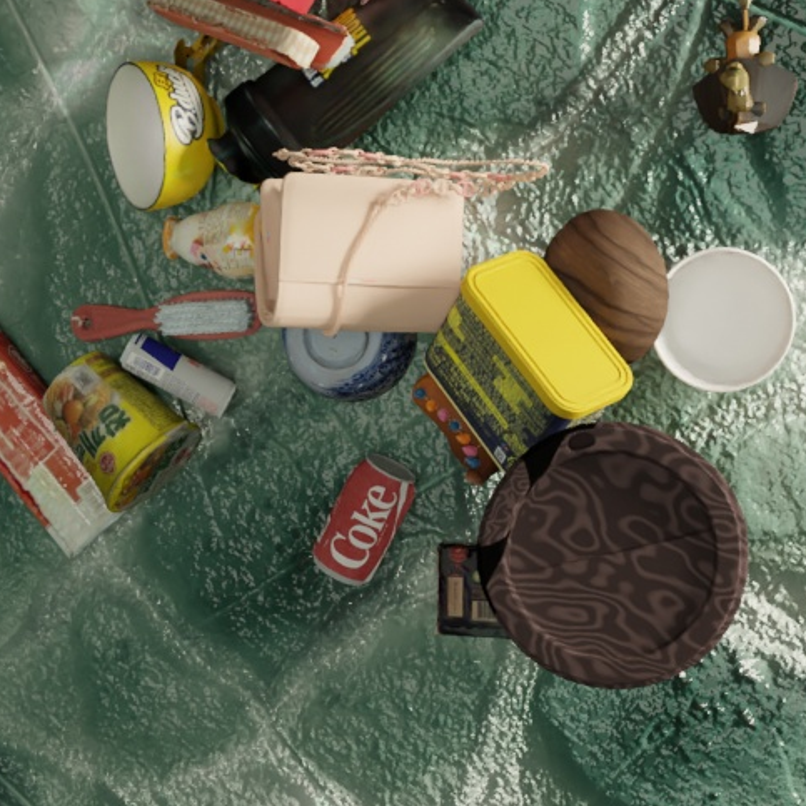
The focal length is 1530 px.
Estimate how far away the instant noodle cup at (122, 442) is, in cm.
125.2
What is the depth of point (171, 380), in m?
1.233
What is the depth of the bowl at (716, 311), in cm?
112.8
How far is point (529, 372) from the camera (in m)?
1.090
